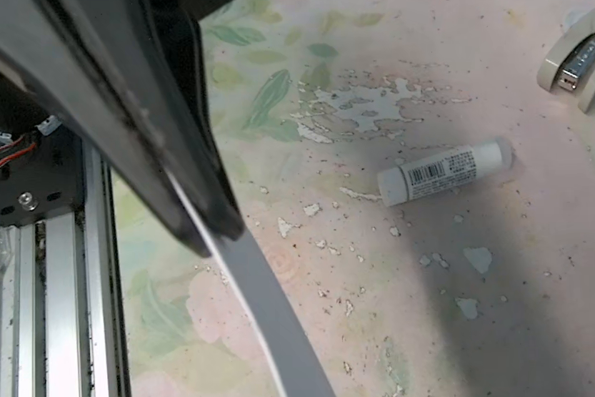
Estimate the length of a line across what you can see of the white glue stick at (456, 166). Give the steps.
Real size: about 10.3 cm
Edge pixels: (379, 189), (511, 151)
Size in the image = sqrt((511 - 379)^2 + (189 - 151)^2) = 137 px
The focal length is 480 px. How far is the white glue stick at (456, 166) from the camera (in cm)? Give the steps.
Distance from the camera = focal length * real size / size in the image = 480 * 10.3 / 137 = 36.1 cm
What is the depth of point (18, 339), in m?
0.333
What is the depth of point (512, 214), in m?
0.357
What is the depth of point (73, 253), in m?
0.360
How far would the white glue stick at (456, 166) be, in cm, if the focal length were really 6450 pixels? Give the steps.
Distance from the camera = focal length * real size / size in the image = 6450 * 10.3 / 137 = 484.9 cm
